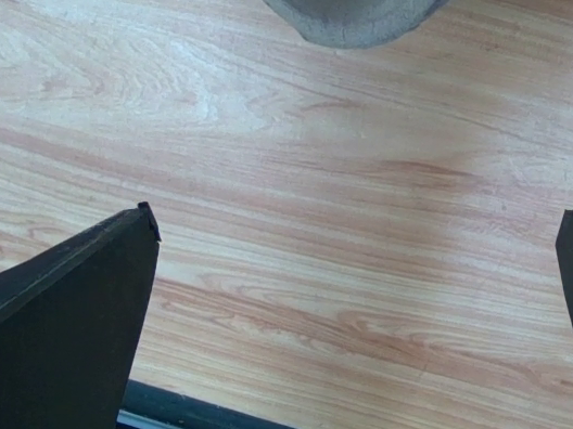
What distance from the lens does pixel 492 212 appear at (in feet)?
1.079

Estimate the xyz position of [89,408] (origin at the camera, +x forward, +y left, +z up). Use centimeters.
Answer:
(12.2, 3.2, -3.2)

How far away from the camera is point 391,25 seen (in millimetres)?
207

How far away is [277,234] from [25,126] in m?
0.145

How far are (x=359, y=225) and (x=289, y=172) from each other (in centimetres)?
4.4

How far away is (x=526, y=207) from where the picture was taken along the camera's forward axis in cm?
32.3

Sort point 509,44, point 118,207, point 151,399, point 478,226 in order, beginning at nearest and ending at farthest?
1. point 509,44
2. point 478,226
3. point 118,207
4. point 151,399

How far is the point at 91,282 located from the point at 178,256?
0.264m

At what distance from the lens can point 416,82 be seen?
12.48 inches

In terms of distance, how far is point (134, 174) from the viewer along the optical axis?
0.373 m

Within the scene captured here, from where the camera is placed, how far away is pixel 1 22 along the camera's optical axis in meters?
0.363

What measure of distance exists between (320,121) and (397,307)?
10.3cm

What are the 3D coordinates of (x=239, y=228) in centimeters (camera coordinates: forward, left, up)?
(36.8, 2.3, -0.6)

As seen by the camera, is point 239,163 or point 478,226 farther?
point 239,163

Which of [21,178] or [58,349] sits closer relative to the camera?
[58,349]

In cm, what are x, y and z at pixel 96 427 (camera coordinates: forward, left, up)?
(12.6, 3.2, -3.6)

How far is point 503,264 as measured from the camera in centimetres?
33.7

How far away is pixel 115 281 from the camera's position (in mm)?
132

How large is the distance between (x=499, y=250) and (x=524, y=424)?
9.8 centimetres

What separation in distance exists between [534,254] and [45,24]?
0.268 metres

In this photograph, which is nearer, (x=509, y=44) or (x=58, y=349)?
(x=58, y=349)

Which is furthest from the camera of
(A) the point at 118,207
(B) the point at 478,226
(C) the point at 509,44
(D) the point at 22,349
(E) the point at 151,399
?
(E) the point at 151,399

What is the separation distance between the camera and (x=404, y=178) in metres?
0.335
